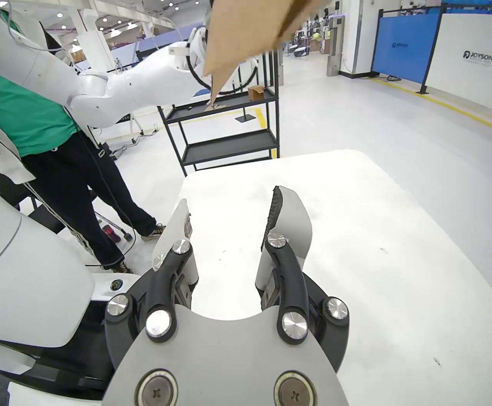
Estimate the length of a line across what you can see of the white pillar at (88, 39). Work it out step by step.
Actual size ≈ 54.0 cm
Endpoints: (78, 43), (102, 34)
Size in the image = √((102 − 78)² + (43 − 34)²) = 26 px
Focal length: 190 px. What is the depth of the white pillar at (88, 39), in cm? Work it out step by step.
Distance = focal length × actual size / size in the image = 190 × 54.0 / 26 = 394.6 cm
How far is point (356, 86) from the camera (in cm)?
312.2
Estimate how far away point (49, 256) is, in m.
0.32
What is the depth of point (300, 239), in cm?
9.2
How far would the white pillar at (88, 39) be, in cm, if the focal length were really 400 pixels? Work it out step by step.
Distance = focal length × actual size / size in the image = 400 × 54.0 / 26 = 830.8 cm
